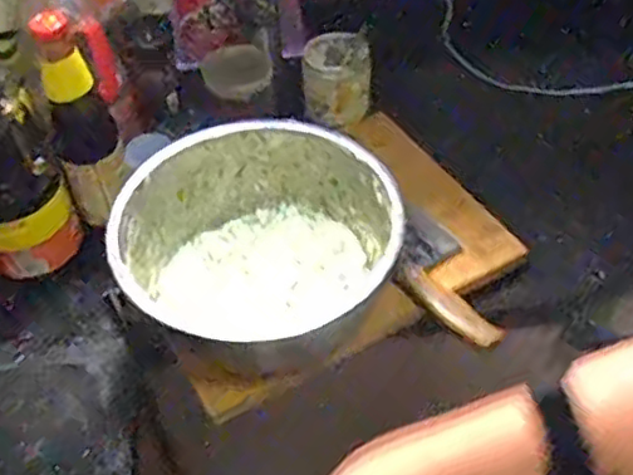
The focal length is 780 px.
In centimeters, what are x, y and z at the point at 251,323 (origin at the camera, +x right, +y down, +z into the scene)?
(-6.2, 8.2, 74.5)

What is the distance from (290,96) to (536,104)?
12.81 inches

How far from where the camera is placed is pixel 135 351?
802mm

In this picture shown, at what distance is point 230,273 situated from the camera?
804 mm

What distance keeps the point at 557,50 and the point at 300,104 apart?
343mm

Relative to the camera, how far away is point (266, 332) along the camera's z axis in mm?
741

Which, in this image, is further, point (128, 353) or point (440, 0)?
point (440, 0)

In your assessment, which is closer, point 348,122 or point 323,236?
point 323,236

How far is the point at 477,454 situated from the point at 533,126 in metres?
0.76

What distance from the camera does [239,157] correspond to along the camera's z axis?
82.9 cm

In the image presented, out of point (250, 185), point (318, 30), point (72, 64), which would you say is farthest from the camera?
point (318, 30)

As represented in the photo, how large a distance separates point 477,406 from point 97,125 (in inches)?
23.79

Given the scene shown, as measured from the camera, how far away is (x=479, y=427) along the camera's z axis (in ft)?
1.26

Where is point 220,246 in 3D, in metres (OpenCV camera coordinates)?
(-0.103, 0.010, 0.830)

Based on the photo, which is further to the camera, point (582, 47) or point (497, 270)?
point (582, 47)

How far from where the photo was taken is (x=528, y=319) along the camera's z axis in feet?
2.59

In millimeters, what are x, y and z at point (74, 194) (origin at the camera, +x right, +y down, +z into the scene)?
(-268, -48, 854)

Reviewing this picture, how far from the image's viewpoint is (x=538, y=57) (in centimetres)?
104.7

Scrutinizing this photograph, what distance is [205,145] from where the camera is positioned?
32.29 inches

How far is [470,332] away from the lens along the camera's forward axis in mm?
755

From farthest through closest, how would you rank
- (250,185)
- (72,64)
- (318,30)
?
(318,30)
(250,185)
(72,64)

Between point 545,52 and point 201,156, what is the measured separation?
503 millimetres

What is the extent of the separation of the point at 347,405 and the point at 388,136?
0.40 m
